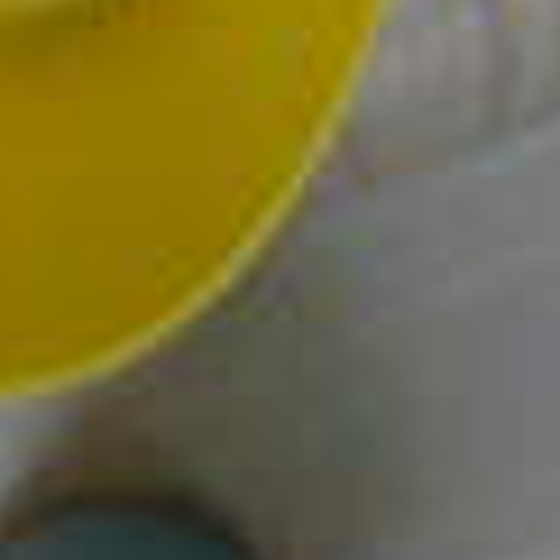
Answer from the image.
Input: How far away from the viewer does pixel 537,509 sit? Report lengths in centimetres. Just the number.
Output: 21.7
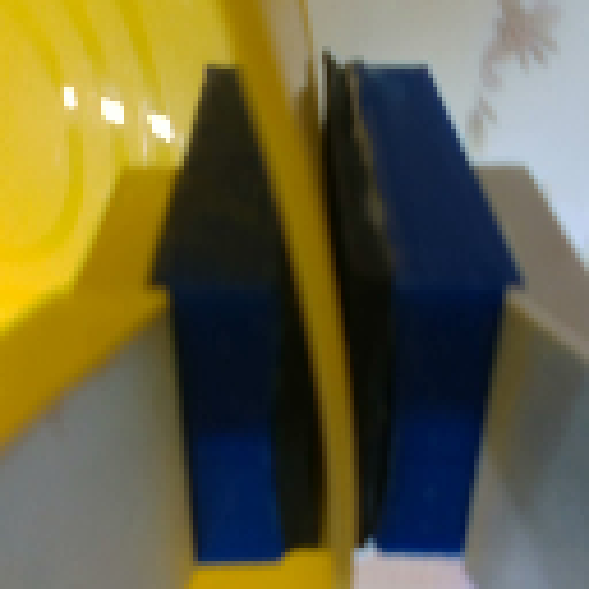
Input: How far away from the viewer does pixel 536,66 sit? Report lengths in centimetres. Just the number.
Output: 28.1
